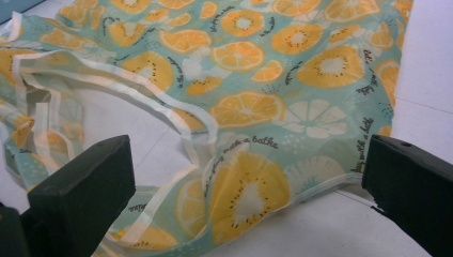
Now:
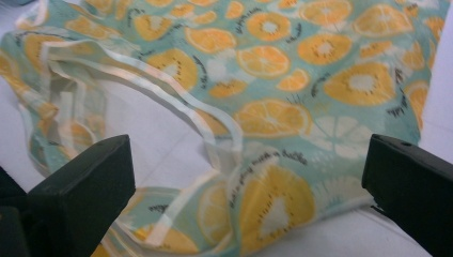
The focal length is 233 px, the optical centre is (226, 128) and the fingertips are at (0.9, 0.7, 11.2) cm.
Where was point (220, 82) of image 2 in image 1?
[196, 80]
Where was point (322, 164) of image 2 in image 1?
[293, 146]
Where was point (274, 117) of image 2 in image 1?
[249, 108]
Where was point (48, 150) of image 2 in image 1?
[19, 157]
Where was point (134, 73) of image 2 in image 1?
[110, 79]
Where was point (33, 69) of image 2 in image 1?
[7, 83]
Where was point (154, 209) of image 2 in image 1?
[134, 209]
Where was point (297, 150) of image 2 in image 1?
[268, 135]
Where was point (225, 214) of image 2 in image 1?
[202, 206]
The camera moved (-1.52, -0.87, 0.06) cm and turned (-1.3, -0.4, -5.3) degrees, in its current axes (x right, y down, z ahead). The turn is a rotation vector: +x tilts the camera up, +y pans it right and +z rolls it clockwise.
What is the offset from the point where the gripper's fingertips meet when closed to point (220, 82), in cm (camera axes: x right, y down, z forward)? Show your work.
Same point in image 1: (196, 80)
Lens distortion: small
Without the rotation = (196, 80) rotated by (1.3, 0.4, 5.3) degrees = (202, 72)
Shift in x = 202 − 220 = -18 px
Pixels from centre = 202 − 226 = -24 px
Depth = (focal length × move right − pixels from centre × move ahead) / shift = (233 × (-1.52) − (-24) × 0.06) / (-18) = (-354.16 − (-1.44)) / (-18) = -352.72 / (-18) = 19.6 cm
Right of the camera = (x − centre x) × depth / focal length = (220 − 226) × 19.6 / 233 = -0.5 cm
Down from the camera = (y − centre y) × depth / focal length = (82 − 128) × 19.6 / 233 = -3.9 cm
From the fingertips = (right, down, depth) − fingertips = (-0.5, -3.9, 19.6) − (0.9, 0.7, 11.2) = (-1.4, -4.6, 8.4) cm
Would the fingertips close on that exact spot? no
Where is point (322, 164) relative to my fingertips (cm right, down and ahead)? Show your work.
Same point in image 1: (293, 146)
Lens distortion: small
Without the rotation = (293, 146) rotated by (1.3, 0.4, 5.3) degrees = (293, 147)
Shift in x = 293 − 322 = -29 px
Pixels from centre = 293 − 226 = 67 px
Depth = (focal length × move right − pixels from centre × move ahead) / shift = (233 × (-1.52) − 67 × 0.06) / (-29) = (-354.16 − 4.02) / (-29) = -358.18 / (-29) = 12.4 cm
Right of the camera = (x − centre x) × depth / focal length = (322 − 226) × 12.4 / 233 = 5.1 cm
Down from the camera = (y − centre y) × depth / focal length = (164 − 128) × 12.4 / 233 = 1.9 cm
From the fingertips = (right, down, depth) − fingertips = (5.1, 1.9, 12.4) − (0.9, 0.7, 11.2) = (4.2, 1.2, 1.2) cm
Would the fingertips close on that exact spot? maybe
